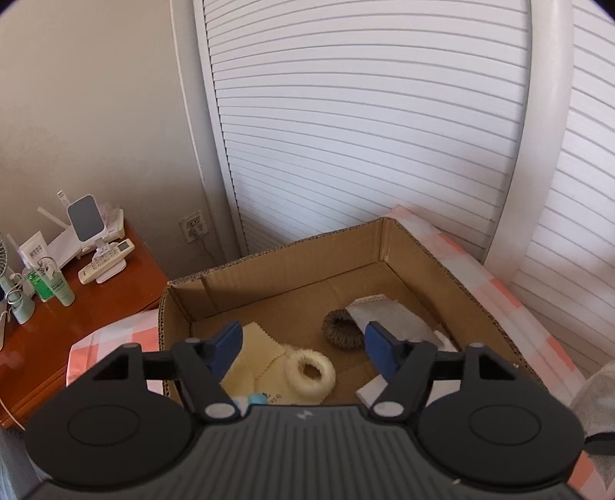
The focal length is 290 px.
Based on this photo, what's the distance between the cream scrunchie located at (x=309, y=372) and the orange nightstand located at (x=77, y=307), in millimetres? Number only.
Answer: 458
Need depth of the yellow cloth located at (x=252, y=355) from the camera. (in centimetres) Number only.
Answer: 24.7
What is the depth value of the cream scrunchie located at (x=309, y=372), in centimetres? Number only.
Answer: 23.9
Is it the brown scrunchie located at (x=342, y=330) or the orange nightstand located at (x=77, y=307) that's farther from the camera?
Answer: orange nightstand
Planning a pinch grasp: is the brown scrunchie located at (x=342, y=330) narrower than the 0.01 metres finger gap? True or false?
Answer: false
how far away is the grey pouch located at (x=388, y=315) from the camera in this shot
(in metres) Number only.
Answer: 0.241
